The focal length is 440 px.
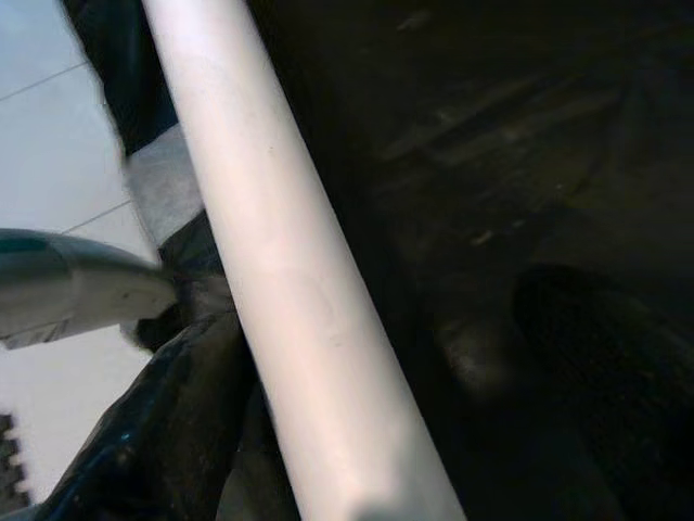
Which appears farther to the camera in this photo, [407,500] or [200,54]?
[200,54]

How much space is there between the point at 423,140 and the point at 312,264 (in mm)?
91

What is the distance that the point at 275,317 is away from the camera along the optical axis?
0.291ft

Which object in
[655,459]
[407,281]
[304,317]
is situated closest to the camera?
[655,459]

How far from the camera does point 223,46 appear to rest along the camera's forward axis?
11.8 centimetres

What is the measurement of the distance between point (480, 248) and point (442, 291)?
0.068ft

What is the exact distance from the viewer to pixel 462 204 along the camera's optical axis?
15.0cm

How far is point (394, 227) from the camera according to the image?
0.146m

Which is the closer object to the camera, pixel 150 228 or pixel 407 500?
pixel 407 500

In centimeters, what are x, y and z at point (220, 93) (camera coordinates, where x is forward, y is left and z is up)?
(11.2, 3.3, 4.1)

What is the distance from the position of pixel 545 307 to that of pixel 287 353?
52 millimetres

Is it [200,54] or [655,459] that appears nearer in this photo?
[655,459]

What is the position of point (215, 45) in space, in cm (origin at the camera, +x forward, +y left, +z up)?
(11.7, 3.6, 5.6)

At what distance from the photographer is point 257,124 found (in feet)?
0.356

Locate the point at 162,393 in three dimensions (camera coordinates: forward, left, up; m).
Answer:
(0.065, 0.028, -0.021)

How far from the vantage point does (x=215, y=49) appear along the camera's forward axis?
0.117m

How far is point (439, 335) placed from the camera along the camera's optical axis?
127 mm

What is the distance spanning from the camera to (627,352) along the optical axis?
0.215 feet

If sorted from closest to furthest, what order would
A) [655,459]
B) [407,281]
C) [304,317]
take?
1. [655,459]
2. [304,317]
3. [407,281]

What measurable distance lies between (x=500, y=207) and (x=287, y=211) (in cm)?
8.3

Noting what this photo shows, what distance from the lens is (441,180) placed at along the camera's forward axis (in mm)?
155

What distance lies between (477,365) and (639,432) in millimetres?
52
